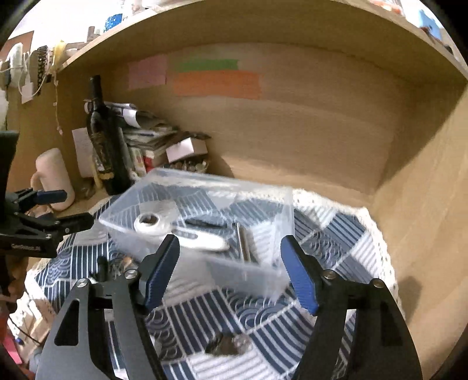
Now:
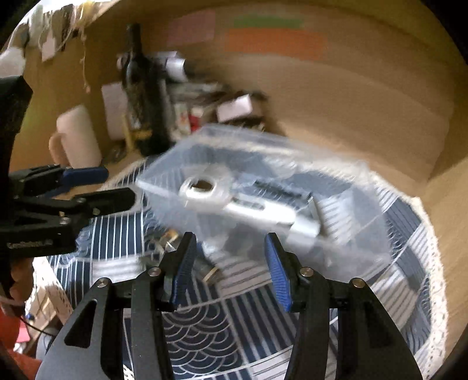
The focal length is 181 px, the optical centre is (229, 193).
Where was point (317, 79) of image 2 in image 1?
[252, 115]
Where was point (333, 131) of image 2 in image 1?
[271, 160]
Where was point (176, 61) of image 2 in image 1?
[130, 110]
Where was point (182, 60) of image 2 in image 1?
[134, 110]
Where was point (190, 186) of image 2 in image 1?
[140, 221]
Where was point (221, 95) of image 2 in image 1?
[169, 138]
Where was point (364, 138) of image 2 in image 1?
[302, 162]
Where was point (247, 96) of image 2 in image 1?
[190, 139]
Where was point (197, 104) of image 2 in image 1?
[148, 148]
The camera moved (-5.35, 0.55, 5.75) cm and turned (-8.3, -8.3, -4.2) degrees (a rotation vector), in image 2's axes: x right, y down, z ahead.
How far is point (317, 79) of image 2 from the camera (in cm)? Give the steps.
In image 1: (252, 115)
Lens distortion: too large to triangulate
Depth by eye ≈ 26.5 cm
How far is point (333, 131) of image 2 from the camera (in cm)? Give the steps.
In image 1: (271, 160)
Lens distortion: too large to triangulate
Depth by eye ≈ 31.1 cm
